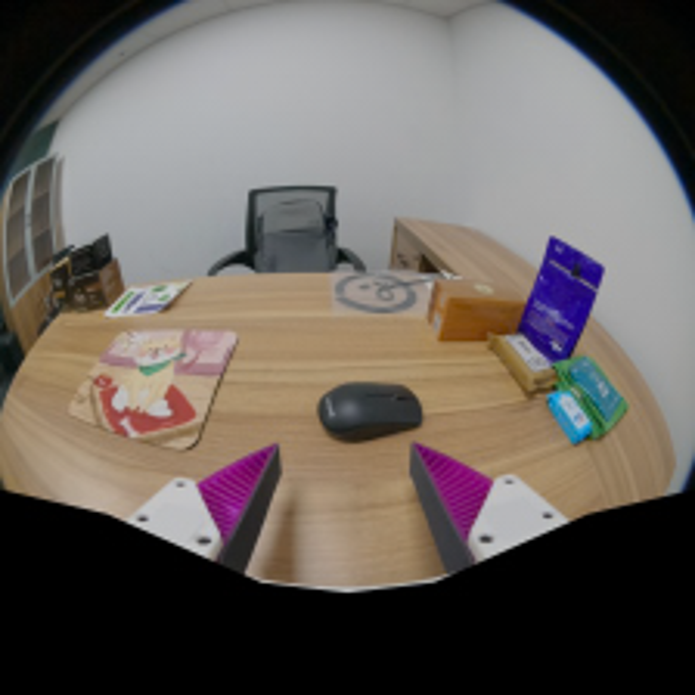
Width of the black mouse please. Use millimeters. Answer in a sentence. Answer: Edge to edge, the black mouse spans 56 mm.
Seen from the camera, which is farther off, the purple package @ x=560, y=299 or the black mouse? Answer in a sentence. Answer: Measured from the camera, the farther of the purple package @ x=560, y=299 and the black mouse is the purple package.
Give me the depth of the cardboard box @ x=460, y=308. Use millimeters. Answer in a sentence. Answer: Along the camera's viewing axis, the cardboard box @ x=460, y=308 is 368 mm out.
